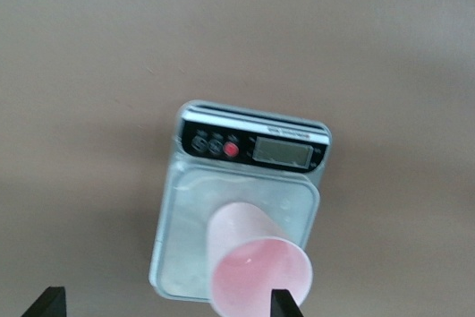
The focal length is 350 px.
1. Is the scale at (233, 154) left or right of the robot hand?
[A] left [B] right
[B] right
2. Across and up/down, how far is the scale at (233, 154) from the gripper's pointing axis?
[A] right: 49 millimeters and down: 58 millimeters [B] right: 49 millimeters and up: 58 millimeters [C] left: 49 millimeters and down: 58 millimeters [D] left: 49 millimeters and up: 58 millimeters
[B] right: 49 millimeters and up: 58 millimeters
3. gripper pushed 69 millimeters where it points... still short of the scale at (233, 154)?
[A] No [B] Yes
[B] Yes
